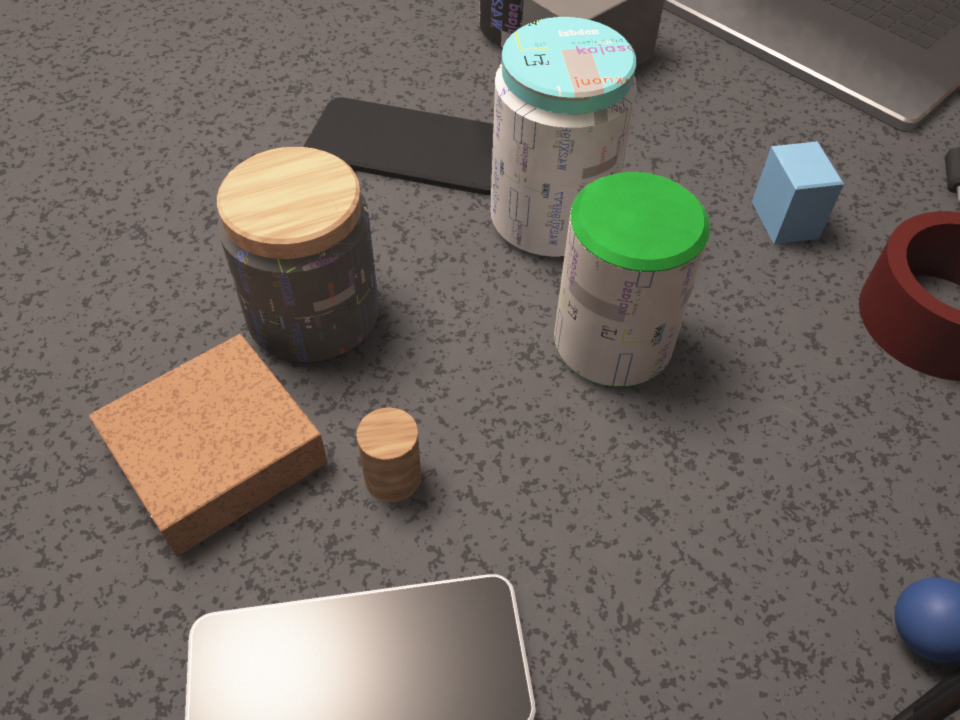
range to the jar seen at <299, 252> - 463 mm
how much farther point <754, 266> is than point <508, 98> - 79 mm
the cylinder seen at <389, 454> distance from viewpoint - 447 mm
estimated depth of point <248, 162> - 491 mm
